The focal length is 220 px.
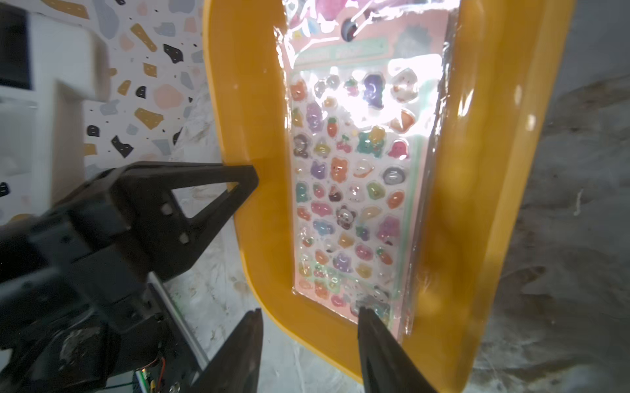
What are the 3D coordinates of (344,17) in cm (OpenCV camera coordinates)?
(1.9, -9.5, 12.5)

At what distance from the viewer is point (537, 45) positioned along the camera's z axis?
0.222 ft

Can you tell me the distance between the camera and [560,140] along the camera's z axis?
6.45 inches

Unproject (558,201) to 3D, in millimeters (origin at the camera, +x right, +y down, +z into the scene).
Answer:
(176, 4, 156)

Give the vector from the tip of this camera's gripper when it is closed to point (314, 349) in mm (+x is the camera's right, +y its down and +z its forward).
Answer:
(2, 58, 71)

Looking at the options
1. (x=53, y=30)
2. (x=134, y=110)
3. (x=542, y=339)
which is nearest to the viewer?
(x=53, y=30)

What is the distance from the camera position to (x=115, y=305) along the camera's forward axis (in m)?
0.108

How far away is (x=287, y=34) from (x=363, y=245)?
0.143 meters

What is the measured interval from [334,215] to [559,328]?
15.9 cm

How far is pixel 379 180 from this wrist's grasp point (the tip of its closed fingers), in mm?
85

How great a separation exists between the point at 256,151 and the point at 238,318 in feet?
0.720

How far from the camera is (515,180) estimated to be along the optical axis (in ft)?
0.251

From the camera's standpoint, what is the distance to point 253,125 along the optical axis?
0.169 metres

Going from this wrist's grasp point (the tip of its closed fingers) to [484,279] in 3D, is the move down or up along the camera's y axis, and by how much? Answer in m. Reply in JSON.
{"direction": "up", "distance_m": 0.019}

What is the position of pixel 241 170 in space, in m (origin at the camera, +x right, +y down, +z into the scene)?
(-0.051, -0.018, 0.163)

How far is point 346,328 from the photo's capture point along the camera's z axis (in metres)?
0.174

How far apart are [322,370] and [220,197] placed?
182mm

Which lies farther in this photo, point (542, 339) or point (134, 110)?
point (134, 110)

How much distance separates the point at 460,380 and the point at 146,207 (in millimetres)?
183

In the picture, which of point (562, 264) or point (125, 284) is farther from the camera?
point (562, 264)

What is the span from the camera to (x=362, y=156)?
0.459ft

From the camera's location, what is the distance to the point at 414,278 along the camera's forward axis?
143mm

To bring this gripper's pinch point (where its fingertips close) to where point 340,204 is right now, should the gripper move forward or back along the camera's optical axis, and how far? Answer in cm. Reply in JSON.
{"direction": "forward", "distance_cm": 6.1}

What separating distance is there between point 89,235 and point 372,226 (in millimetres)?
151

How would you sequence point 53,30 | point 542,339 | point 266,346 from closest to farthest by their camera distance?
point 53,30 < point 542,339 < point 266,346

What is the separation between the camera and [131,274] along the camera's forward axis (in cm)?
10.7

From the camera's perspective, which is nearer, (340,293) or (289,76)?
(289,76)
